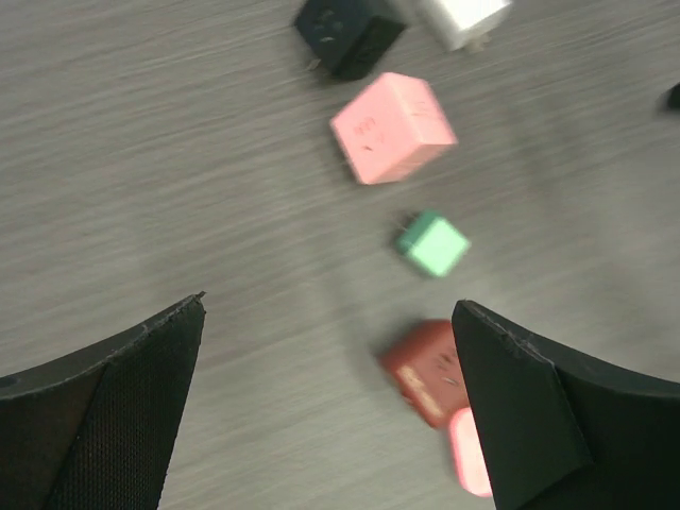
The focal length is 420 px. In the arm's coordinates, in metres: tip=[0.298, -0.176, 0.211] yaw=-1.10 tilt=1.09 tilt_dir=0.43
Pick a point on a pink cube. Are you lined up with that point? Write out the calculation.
Pink cube: pixel (393, 130)
Spot straight below the gripper: (313, 330)
Offset right in the image ≈ 0.051 m
Offset up in the image ≈ 0.136 m
Image right, in the arm's axes = (cos(yaw), sin(yaw)) = (cos(-1.10), sin(-1.10)) = (0.454, -0.891)
Image up, in the arm's axes = (-sin(yaw), cos(yaw)) = (0.891, 0.454)
Move = offset right · image right + offset up · image up = 0.051 · (0.454, -0.891) + 0.136 · (0.891, 0.454) = (0.144, 0.016) m
Goal = tip + move = (0.298, -0.176) + (0.144, 0.016) = (0.442, -0.160) m
Distance to move = √(0.144² + 0.016²) = 0.145 m
Lined up (within 0.02 m)? 0.145 ≥ 0.02, so no
